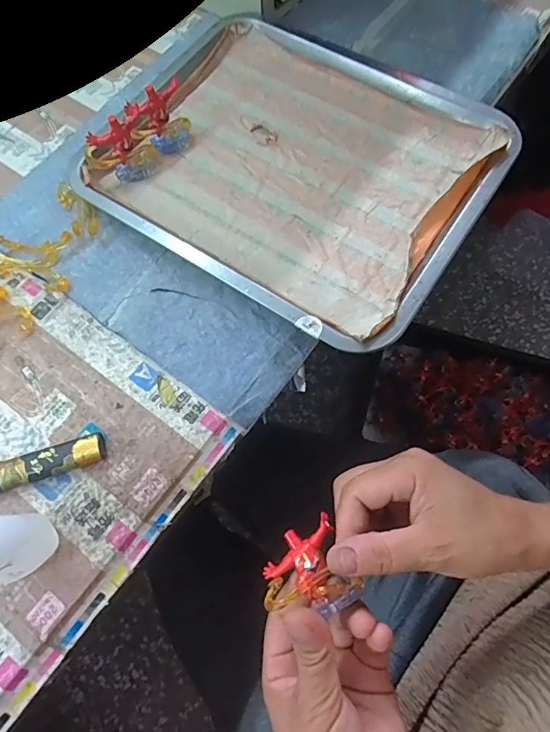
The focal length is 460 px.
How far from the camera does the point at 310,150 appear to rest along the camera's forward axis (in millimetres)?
405

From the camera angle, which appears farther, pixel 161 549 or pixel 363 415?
pixel 363 415

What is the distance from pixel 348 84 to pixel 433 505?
14.98 inches

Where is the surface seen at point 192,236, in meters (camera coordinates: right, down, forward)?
(-0.067, -0.106, 0.375)

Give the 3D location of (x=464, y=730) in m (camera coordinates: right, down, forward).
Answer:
(0.119, 0.229, 0.287)

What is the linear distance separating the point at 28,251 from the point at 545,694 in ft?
1.547

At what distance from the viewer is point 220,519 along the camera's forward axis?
560mm

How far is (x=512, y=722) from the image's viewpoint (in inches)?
10.39

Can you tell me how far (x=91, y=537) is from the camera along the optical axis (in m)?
0.295

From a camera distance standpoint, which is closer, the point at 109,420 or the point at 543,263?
the point at 109,420

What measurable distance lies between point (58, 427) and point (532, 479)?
1.375 feet

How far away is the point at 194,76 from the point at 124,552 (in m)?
0.423

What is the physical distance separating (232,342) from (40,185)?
0.234 meters

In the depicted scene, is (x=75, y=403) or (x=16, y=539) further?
(x=75, y=403)

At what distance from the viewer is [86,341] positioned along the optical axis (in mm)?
347

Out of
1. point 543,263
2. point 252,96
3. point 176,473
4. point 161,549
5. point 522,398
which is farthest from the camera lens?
point 543,263

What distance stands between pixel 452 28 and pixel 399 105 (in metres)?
0.130

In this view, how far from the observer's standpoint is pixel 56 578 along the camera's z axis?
287mm

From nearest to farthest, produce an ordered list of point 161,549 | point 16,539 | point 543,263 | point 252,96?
point 16,539, point 252,96, point 161,549, point 543,263

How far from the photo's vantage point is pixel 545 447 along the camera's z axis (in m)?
0.911

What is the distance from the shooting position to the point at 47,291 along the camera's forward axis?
36.3cm

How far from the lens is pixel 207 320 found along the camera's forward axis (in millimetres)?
348

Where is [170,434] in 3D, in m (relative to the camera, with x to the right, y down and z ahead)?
(-0.073, 0.048, 0.319)
